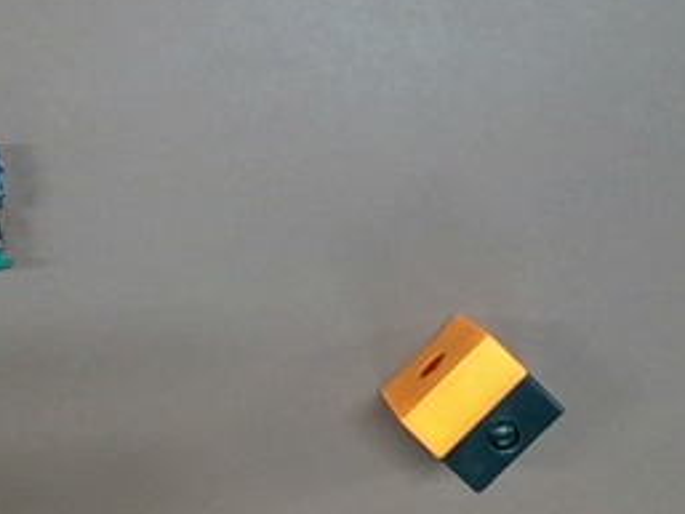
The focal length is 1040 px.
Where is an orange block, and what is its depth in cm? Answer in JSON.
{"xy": [454, 382], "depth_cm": 59.4}
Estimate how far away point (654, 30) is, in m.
0.643
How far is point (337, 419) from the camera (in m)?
0.672
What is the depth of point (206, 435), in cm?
67.3
